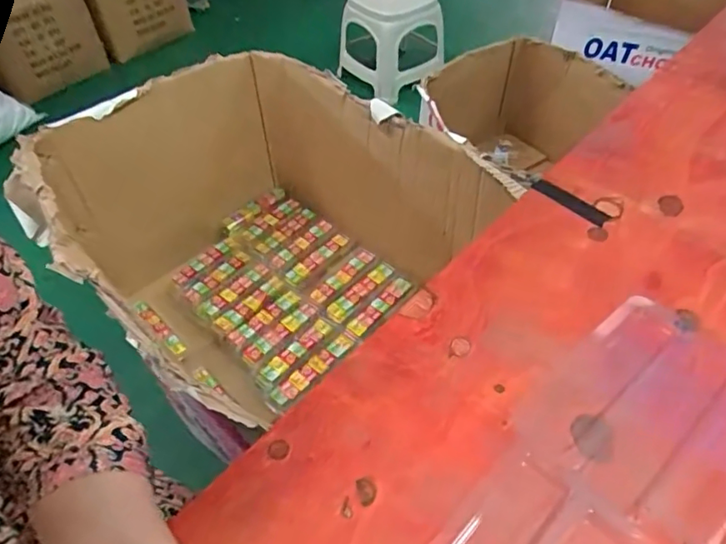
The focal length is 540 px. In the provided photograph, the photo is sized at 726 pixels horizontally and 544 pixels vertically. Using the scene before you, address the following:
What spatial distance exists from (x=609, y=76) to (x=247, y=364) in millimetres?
1197

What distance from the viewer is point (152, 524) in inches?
10.40

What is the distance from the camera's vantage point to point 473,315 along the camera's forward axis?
382 millimetres

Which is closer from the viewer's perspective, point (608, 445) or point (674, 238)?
point (608, 445)

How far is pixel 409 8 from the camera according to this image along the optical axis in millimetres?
1714

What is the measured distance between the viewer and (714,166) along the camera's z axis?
1.581 feet

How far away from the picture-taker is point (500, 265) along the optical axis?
41.3cm

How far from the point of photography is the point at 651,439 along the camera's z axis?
316mm

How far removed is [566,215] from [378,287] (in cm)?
41.6

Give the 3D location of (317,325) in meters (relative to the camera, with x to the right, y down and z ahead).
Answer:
(-0.065, 0.077, 0.785)

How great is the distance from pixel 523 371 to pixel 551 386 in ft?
0.062

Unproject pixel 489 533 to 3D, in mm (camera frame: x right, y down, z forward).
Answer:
(66, 137, 286)

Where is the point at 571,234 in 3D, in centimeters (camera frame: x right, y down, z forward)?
(16.6, -3.0, 42.9)

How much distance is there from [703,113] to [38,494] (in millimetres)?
635

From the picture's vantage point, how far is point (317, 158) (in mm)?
855

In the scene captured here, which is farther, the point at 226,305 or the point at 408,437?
the point at 226,305

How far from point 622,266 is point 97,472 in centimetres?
37.0

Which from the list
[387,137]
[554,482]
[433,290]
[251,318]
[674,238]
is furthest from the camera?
[251,318]

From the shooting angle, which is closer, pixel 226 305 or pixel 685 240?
pixel 685 240

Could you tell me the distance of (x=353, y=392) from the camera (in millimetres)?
342

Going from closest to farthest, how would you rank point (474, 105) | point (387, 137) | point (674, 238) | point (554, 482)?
point (554, 482), point (674, 238), point (387, 137), point (474, 105)

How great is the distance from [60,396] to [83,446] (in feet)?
0.135

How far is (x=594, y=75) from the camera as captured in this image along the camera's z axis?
1429mm
